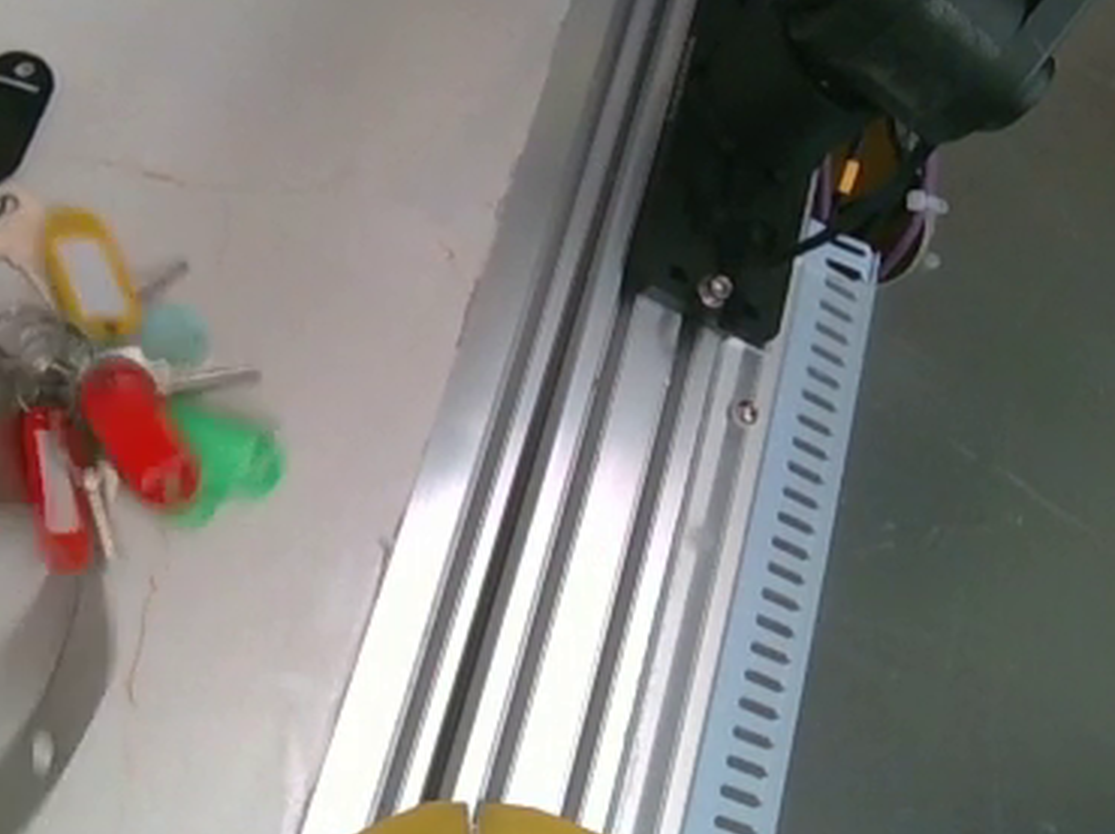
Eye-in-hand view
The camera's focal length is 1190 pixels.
**Splitting the image down the middle and listing items per half, on which half's list, left or right, does the yellow tag at [88, 278] not appear?**
right

**If you stood in front of the camera looking at it, would the yellow tag at [88, 278] be on your left?**
no

